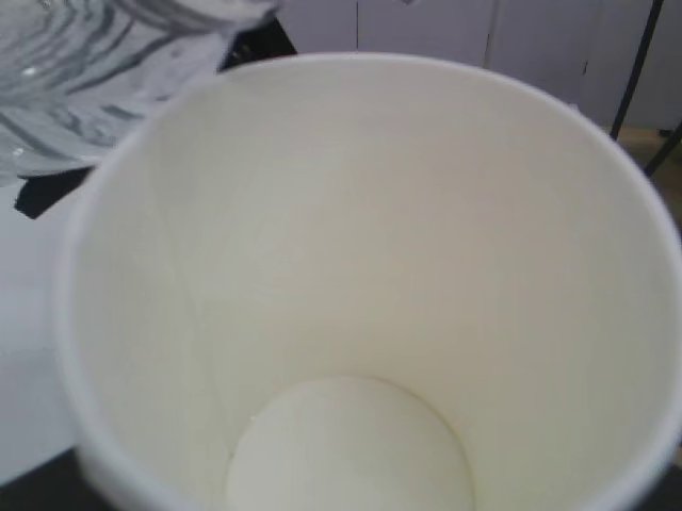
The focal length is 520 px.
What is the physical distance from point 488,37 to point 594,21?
0.323 m

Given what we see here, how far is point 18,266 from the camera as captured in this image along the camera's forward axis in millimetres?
342

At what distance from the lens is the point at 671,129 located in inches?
74.71

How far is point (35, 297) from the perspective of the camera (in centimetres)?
32.1

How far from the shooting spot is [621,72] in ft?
5.811

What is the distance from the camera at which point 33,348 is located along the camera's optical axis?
0.950ft

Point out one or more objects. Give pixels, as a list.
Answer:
- cup (361, 277)
- bottle (97, 64)

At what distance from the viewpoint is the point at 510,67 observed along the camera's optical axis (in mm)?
1784

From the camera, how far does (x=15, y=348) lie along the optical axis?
0.290m

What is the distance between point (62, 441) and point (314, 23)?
1644 millimetres

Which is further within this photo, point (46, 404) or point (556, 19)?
point (556, 19)

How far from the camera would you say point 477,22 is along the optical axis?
1.690 meters

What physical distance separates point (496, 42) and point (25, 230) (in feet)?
5.469

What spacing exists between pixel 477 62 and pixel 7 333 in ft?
5.706

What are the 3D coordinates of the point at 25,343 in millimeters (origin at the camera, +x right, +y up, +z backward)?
(-175, -58, -292)

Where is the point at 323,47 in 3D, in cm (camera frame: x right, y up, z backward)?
(-5.9, 63.2, -174.1)
